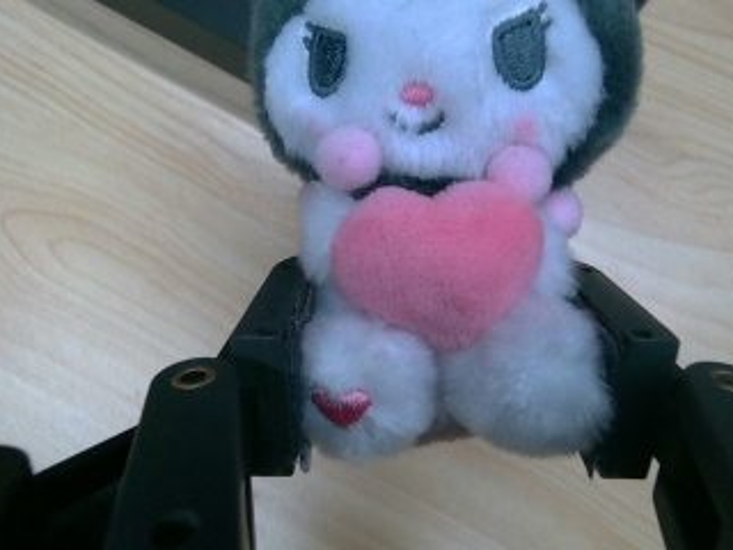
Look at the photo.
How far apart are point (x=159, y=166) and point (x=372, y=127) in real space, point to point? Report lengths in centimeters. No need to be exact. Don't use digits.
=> fifteen centimetres
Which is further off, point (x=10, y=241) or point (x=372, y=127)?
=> point (x=10, y=241)
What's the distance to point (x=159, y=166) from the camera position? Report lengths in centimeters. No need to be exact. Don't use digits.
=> twenty centimetres
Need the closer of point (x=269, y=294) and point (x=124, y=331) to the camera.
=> point (x=269, y=294)
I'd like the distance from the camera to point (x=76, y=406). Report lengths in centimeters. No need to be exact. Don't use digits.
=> eighteen centimetres
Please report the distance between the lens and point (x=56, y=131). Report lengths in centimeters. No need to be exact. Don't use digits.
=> twenty centimetres
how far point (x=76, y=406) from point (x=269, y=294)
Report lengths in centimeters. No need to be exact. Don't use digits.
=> fourteen centimetres
